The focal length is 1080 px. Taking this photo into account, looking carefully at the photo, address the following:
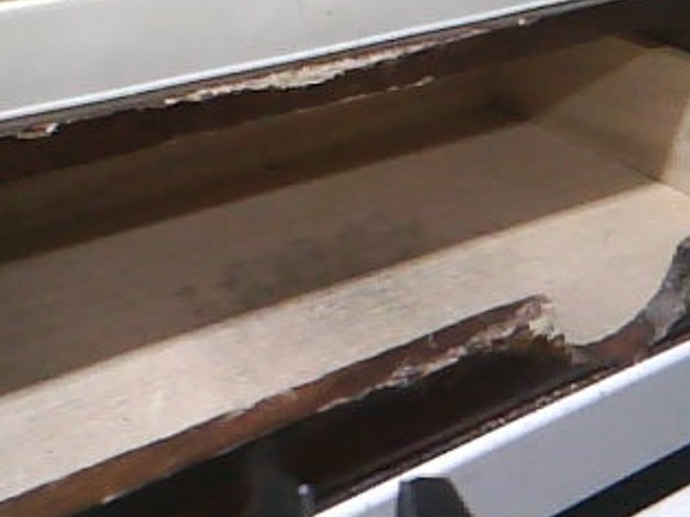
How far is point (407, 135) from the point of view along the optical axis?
1.513 feet

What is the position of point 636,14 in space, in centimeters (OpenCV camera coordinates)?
(9.5, -8.0, 35.3)

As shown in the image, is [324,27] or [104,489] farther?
[324,27]

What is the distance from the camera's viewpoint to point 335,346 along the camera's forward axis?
32.4 cm

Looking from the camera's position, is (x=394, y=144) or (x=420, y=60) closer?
(x=420, y=60)

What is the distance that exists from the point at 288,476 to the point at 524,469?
0.177 ft

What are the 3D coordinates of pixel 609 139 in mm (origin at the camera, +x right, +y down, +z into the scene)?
(106, -48, 433)

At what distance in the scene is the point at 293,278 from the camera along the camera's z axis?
36.0cm

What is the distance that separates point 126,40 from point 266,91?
4.0cm

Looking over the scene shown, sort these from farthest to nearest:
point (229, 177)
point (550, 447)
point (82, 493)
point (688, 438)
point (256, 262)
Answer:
point (229, 177) → point (256, 262) → point (688, 438) → point (550, 447) → point (82, 493)

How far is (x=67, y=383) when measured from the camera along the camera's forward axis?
1.017ft

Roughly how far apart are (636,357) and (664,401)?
1.3cm

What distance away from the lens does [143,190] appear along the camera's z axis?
0.411 meters

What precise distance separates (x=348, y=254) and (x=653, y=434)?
0.155m

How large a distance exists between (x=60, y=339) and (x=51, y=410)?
0.116 ft

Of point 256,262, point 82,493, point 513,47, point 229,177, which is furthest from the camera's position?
point 229,177

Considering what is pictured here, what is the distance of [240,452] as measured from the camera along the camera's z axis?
7.19 inches

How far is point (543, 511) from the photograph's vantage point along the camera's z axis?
22.7 cm

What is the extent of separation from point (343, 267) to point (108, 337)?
82 millimetres

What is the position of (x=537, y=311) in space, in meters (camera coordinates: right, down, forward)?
(0.038, 0.010, 0.213)

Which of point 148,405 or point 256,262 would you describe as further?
point 256,262

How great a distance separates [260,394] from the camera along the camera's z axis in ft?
0.998

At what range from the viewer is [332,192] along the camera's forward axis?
0.415 metres
